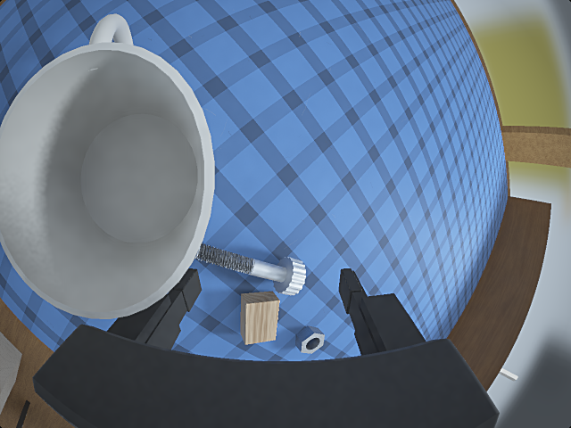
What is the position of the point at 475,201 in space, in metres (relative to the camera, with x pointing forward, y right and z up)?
(0.348, 0.402, 0.026)

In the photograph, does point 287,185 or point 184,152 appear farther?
point 287,185

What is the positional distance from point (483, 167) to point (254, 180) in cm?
52.2

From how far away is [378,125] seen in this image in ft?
0.647

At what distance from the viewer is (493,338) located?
335 millimetres

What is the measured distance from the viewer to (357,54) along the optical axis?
6.87 inches

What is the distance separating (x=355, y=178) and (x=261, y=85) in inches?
4.51

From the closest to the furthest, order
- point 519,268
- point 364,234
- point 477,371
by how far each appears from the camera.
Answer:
point 364,234 → point 477,371 → point 519,268

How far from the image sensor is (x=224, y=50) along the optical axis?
0.128 m

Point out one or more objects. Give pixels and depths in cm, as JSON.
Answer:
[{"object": "nut", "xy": [307, 335], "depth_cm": 19.0}, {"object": "mug", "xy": [104, 177], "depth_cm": 10.9}, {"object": "block", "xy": [259, 316], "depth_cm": 15.8}, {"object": "bolt", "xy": [284, 275], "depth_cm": 15.7}]

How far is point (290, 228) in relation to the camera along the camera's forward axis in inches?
6.89

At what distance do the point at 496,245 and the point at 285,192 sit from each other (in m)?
0.799

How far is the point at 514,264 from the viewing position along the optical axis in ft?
1.351

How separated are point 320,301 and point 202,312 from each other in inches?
4.38

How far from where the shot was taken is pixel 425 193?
0.248 m

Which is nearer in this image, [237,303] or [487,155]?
[237,303]

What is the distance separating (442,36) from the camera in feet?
0.801

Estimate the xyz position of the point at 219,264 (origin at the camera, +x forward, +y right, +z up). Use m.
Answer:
(0.138, -0.043, -0.033)
